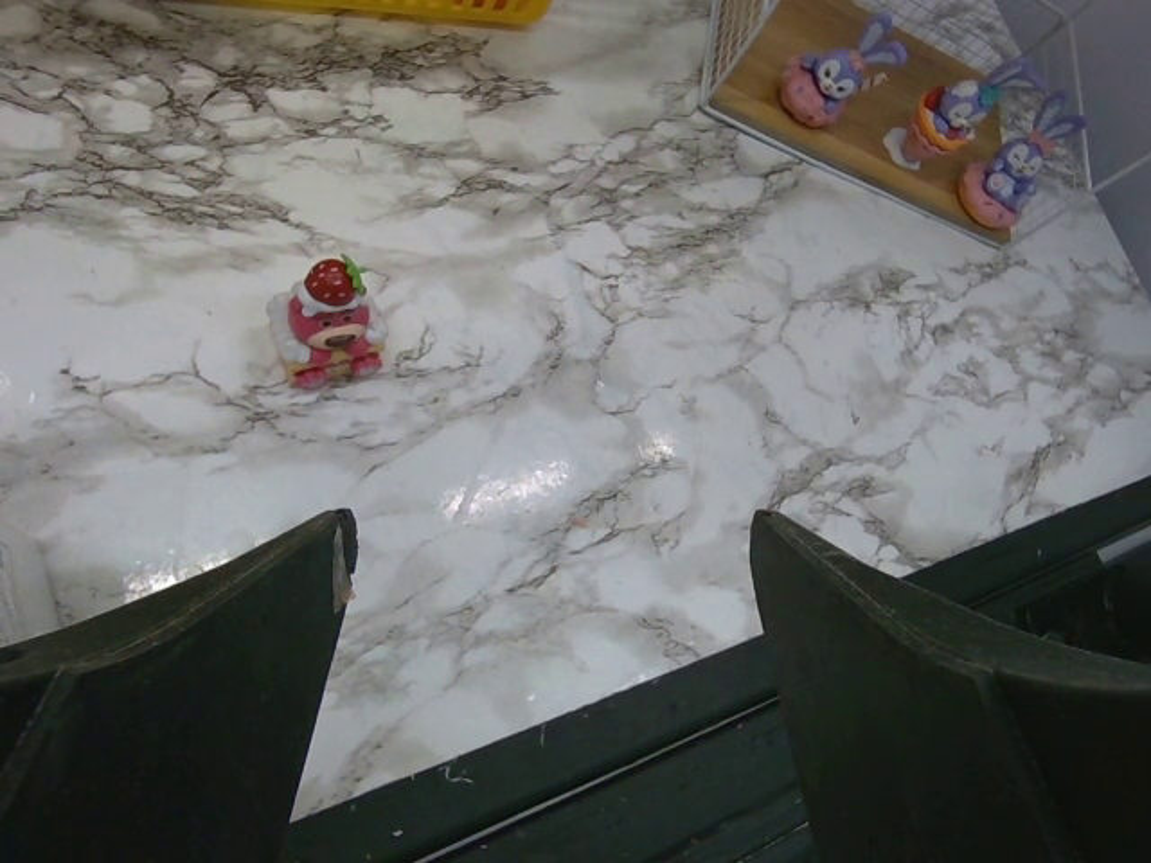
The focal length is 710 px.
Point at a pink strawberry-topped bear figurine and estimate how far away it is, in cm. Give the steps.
Location: (330, 331)
Edges: (278, 345), (372, 306)
Size in the image = sqrt((372 - 278)**2 + (345 - 306)**2) = 102 px
Physical size ~ 4.8 cm
Depth = focal length * physical size / size in the image = 710 * 4.8 / 102 = 33.4 cm
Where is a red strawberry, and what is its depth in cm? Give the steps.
Location: (330, 283)
Edges: (320, 264), (340, 304)
Size in the image = sqrt((340 - 320)**2 + (304 - 264)**2) = 45 px
Physical size ~ 1.9 cm
Depth = focal length * physical size / size in the image = 710 * 1.9 / 45 = 30.0 cm
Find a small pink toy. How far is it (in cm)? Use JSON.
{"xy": [820, 81], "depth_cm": 50.6}
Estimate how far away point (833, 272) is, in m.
0.519
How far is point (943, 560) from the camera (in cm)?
47.4
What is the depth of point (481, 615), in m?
0.354
